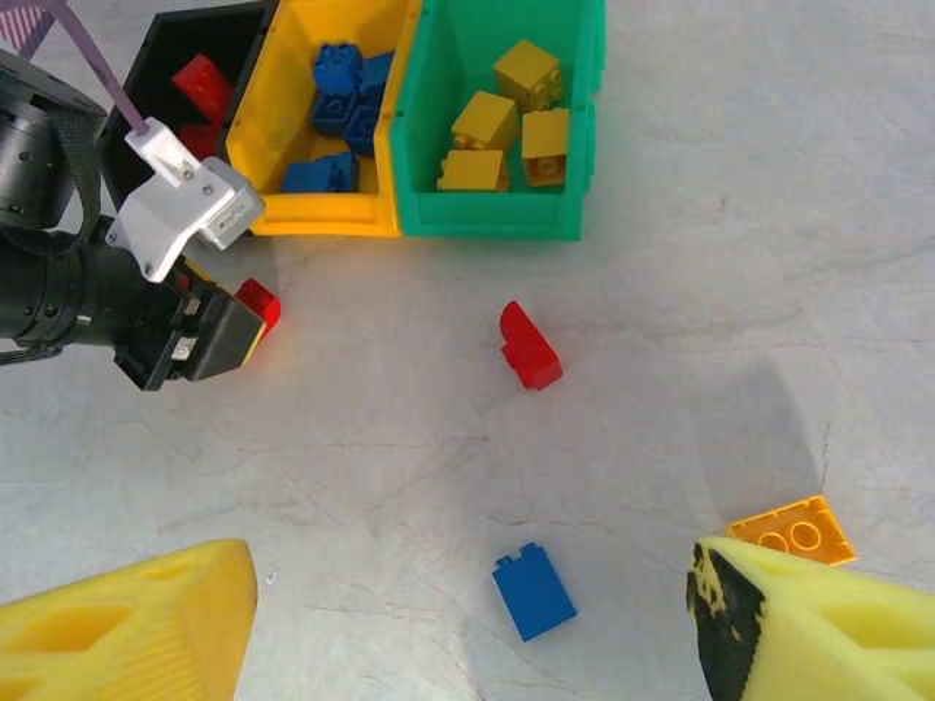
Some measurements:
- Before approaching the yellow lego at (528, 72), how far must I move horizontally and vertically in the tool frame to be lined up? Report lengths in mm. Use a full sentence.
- Move the gripper 45 millimetres to the right and 72 millimetres up.
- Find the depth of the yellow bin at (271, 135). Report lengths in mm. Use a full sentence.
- The range from the camera to the yellow bin is 424 millimetres.
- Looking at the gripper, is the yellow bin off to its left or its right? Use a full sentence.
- Horizontally, the yellow bin is offset from the gripper to the left.
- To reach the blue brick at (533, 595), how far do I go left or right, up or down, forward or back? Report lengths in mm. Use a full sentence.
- The fingertips will meet the blue brick at (533, 595) after a gripper-frame move of 37 millimetres to the right, 177 millimetres down and 148 millimetres forward.
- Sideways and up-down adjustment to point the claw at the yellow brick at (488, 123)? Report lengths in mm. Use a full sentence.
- Depth aside, aligning with the yellow brick at (488, 123) needs a move of 16 millimetres to the right and 40 millimetres up.
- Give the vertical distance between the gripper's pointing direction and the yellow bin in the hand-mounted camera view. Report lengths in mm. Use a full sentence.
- In the end effector frame, the vertical misalignment between the approach axis and the yellow bin is 30 millimetres up.
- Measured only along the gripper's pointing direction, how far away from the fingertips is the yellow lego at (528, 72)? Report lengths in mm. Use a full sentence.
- The approach-axis offset between the TCP and the yellow lego at (528, 72) is 387 millimetres.
